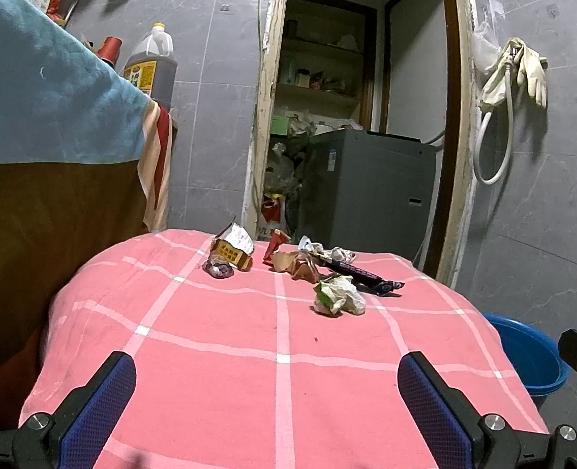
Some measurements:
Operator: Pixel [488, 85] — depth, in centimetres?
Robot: 77.0 cm
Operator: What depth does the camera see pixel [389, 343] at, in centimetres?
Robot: 24.8 cm
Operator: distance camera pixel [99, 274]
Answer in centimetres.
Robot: 26.4 cm
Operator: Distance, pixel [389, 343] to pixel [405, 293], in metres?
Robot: 0.142 m
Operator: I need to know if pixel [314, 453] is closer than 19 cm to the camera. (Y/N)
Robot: Y
